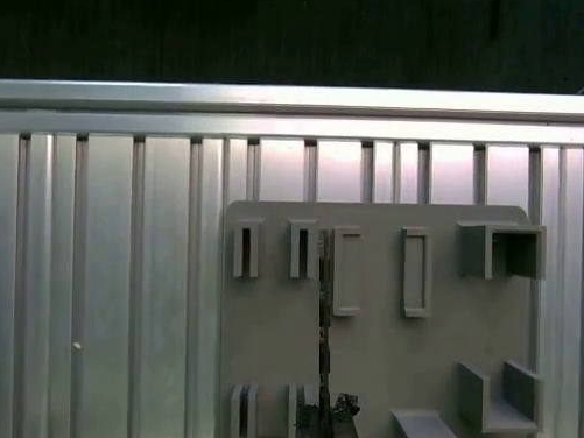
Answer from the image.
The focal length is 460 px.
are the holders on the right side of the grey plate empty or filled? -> they look empty
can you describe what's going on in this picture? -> a grey plate with raised slots and holders sits on a silvery metal surface with long parallel grooves. something dark and thin runs up the middle of the plate, with a dark tangled bit near the bottom. the area past the metal edge at the top is almost black.
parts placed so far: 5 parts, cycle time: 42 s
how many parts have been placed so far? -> 5 parts
How far does the camera sit from the fixture block seen at (x=375, y=352) (cm)? -> 31.2
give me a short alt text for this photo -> a grey slotted fixture plate resting on a grooved metal surface.
distance camera the point at (x=247, y=359)
Report lengths in cm. -> 31.1
